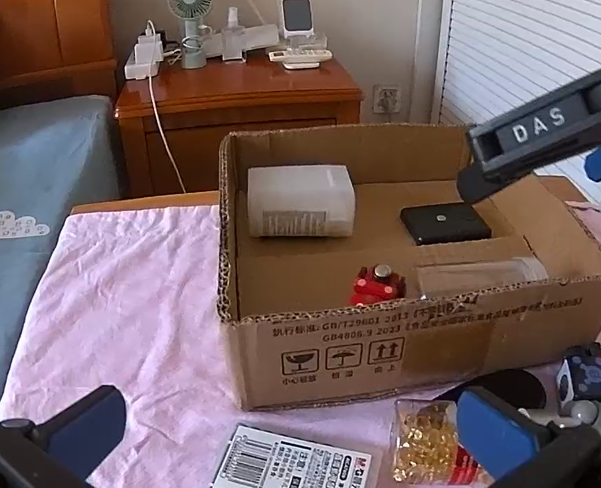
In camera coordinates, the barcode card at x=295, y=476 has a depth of 24.7 centimeters.
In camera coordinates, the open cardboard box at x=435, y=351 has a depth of 28.1 centimeters.
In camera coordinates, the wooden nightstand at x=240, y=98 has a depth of 91.9 centimeters.
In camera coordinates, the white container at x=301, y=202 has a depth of 39.1 centimeters.
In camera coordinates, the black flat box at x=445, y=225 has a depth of 41.3 centimeters.
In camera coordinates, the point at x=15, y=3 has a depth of 88.7 centimeters.
